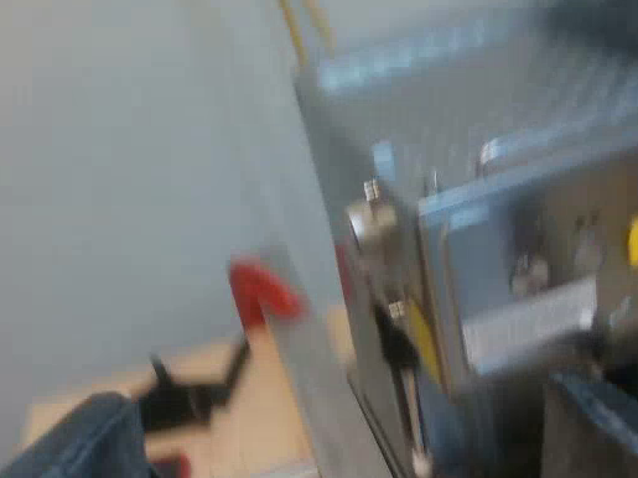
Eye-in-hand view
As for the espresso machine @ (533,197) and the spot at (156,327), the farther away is the spot at (156,327).
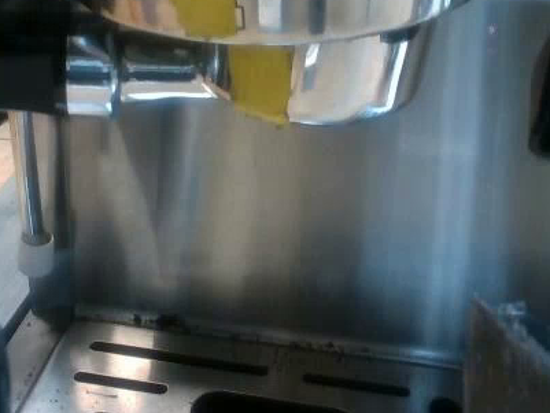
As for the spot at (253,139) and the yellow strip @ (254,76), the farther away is the spot at (253,139).
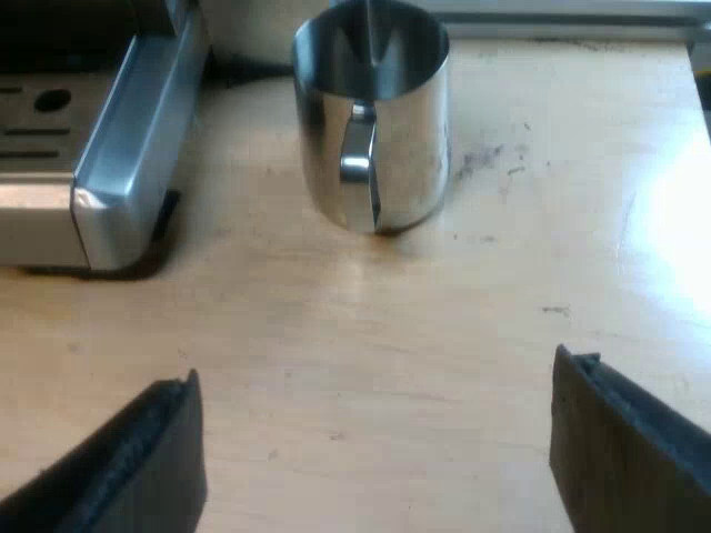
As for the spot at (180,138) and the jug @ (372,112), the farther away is the spot at (180,138).
